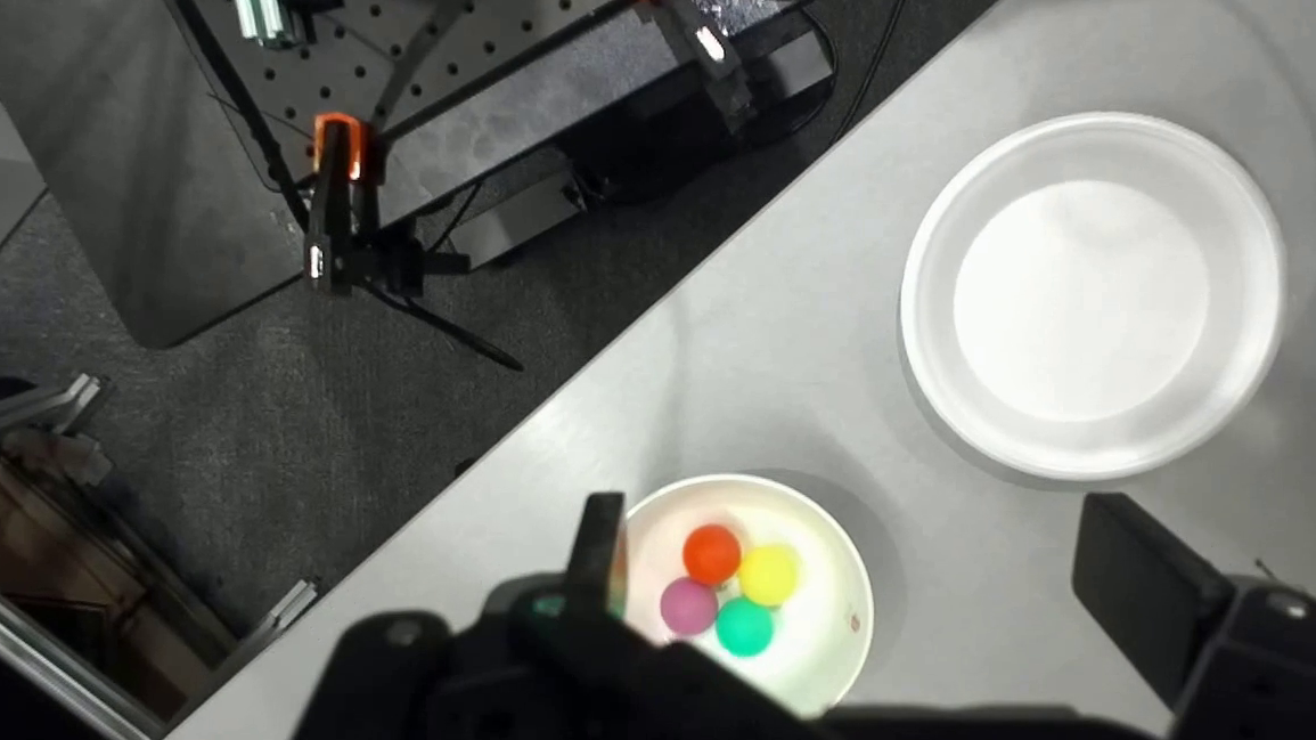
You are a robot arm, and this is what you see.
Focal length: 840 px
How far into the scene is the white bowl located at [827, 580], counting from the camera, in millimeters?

547 millimeters.

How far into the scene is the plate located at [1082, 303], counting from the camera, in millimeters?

529 millimeters.

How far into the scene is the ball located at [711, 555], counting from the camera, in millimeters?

544 millimeters.

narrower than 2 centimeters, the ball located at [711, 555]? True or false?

False.

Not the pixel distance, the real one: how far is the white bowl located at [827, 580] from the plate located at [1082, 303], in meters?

0.24 meters.

